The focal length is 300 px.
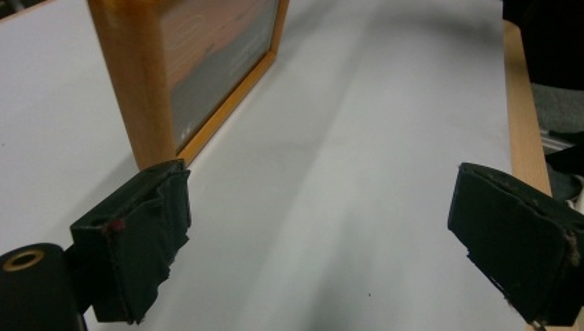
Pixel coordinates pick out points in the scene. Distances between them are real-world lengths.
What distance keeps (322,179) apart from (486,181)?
4.72 inches

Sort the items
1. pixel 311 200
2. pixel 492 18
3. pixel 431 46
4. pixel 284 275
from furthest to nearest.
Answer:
pixel 492 18
pixel 431 46
pixel 311 200
pixel 284 275

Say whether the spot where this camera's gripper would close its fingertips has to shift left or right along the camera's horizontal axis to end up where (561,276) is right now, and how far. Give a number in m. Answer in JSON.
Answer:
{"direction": "right", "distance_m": 0.043}

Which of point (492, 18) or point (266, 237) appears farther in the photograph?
point (492, 18)

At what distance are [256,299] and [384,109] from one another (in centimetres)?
17.5

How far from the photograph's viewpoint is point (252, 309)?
0.14 meters

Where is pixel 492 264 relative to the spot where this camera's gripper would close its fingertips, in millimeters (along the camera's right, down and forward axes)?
(41, 19, -36)

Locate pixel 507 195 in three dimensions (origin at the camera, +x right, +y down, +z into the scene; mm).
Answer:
(53, 7, 72)

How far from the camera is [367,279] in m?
0.15

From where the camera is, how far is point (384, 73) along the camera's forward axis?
10.91 inches

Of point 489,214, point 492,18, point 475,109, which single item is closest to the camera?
point 489,214

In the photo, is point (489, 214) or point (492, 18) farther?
point (492, 18)

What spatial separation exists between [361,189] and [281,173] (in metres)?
0.05

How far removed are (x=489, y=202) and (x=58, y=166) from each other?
0.24 meters

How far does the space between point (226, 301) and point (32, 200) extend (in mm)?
136

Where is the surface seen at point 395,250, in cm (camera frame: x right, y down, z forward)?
(5.8, 4.7, 16.4)

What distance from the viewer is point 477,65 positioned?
293 millimetres

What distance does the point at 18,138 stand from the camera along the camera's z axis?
211 mm

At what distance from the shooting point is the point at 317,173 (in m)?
0.20

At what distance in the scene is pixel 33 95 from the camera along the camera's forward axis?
24.3 cm

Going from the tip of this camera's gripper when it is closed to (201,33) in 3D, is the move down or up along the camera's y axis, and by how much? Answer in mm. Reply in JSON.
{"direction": "up", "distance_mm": 75}

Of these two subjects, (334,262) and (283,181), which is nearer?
(334,262)

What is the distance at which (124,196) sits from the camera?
0.234ft

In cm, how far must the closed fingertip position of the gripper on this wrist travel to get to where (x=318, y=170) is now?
8.7

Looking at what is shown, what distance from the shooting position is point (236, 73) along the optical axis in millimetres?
224

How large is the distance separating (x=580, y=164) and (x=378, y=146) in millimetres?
239

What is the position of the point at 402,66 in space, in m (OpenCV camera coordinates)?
(0.108, -0.094, 0.286)
